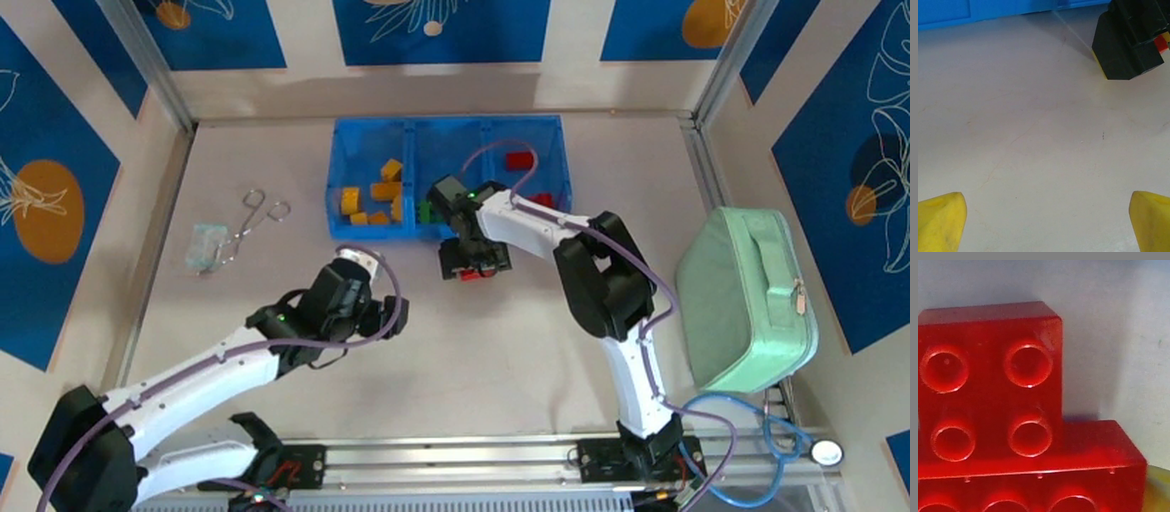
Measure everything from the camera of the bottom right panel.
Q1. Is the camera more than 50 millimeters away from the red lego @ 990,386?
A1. Yes.

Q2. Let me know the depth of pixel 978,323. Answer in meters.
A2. I'd say 0.063 meters.

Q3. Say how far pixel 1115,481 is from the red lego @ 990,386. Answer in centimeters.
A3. Straight line: 3.5 centimeters.

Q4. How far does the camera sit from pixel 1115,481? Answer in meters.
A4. Estimated at 0.078 meters.

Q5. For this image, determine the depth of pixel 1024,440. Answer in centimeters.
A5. Roughly 7.1 centimeters.

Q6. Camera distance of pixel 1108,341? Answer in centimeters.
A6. About 8.9 centimeters.

